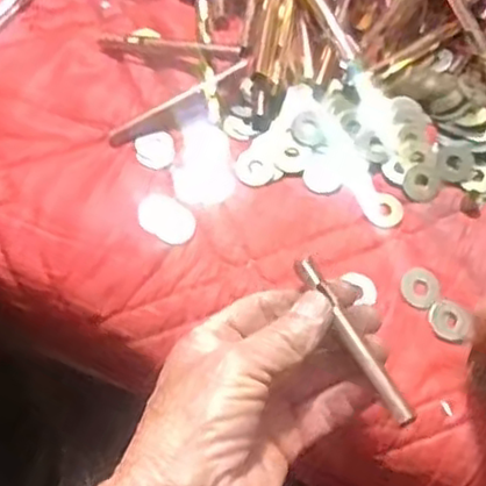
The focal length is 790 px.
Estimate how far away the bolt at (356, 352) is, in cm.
35.0
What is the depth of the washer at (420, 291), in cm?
42.2
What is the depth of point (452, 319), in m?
0.416
